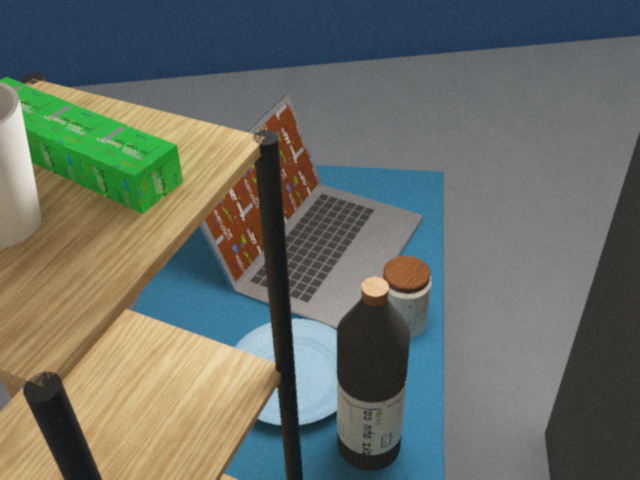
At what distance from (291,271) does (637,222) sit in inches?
25.46

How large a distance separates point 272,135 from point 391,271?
1.889 ft

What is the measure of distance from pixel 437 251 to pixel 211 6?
2.38 m

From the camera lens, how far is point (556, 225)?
8.879ft

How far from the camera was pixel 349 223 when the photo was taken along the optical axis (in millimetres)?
1371

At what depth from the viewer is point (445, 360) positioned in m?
2.26

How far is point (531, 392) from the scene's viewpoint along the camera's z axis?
2.17 m

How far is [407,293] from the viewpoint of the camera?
1109mm

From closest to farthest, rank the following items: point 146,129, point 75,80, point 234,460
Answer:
point 146,129 → point 234,460 → point 75,80

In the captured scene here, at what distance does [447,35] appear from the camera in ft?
11.83

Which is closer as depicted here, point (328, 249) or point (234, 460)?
point (234, 460)

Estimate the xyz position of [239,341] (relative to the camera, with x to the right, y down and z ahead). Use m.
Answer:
(-0.124, 0.156, 1.152)

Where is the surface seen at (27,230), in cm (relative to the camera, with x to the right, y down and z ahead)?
(-19.5, -0.6, 49.8)

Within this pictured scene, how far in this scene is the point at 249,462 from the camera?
3.358 feet

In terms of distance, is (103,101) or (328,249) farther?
(328,249)

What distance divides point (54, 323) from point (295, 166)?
37.93 inches

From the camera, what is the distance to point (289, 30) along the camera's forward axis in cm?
347.4
